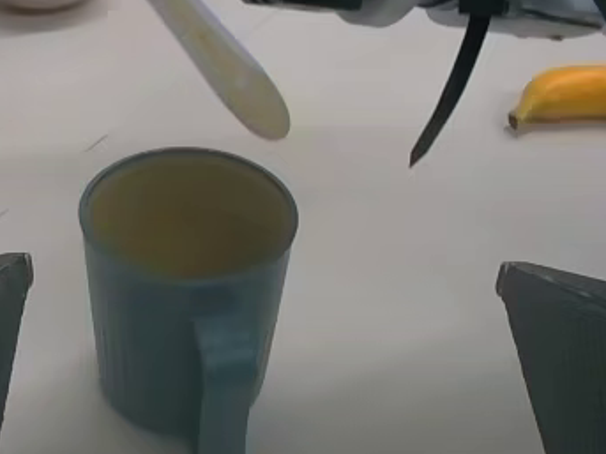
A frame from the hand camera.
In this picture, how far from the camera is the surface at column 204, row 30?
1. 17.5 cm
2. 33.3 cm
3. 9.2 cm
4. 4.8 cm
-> 1
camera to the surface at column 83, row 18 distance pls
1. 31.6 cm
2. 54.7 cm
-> 2
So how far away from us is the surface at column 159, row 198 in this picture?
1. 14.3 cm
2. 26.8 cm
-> 2
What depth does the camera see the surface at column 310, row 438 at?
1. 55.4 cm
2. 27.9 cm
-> 2
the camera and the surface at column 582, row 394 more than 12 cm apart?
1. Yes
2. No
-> 2
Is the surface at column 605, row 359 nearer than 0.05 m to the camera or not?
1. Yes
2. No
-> 2
